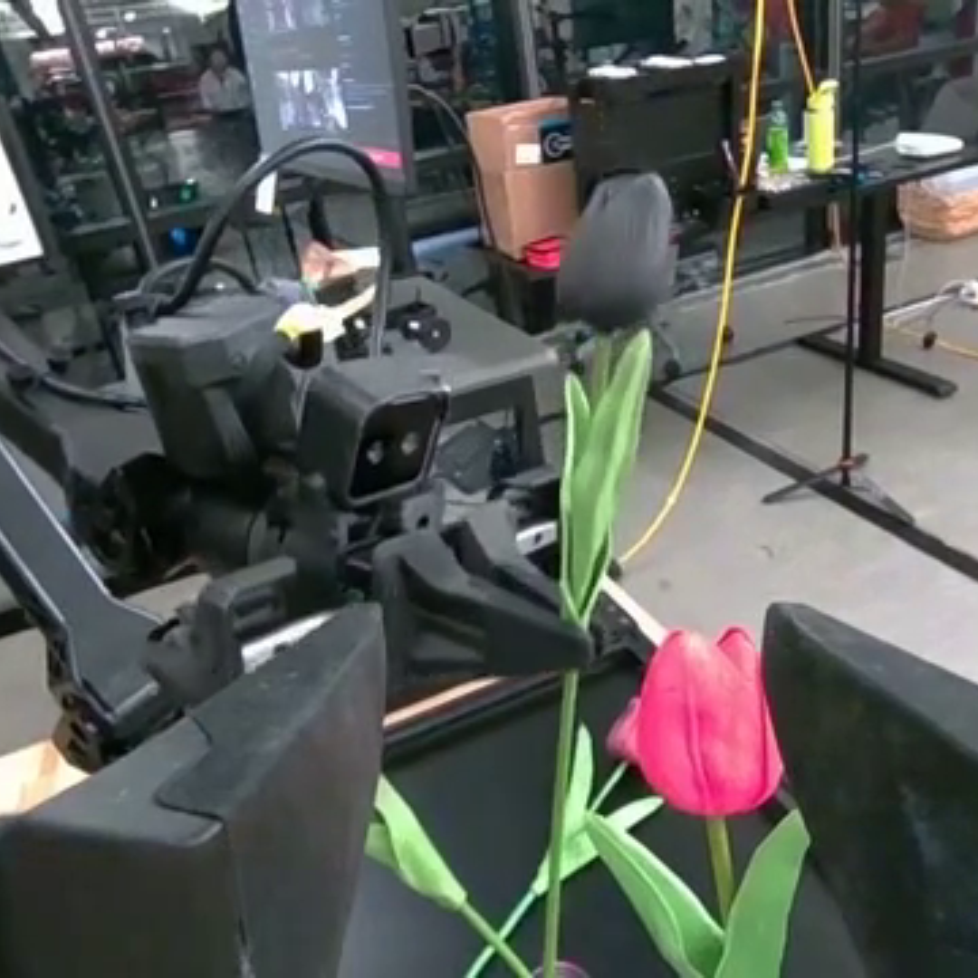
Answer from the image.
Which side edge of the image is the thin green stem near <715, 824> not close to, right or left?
Left.
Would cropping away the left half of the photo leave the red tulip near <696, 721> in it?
Yes.
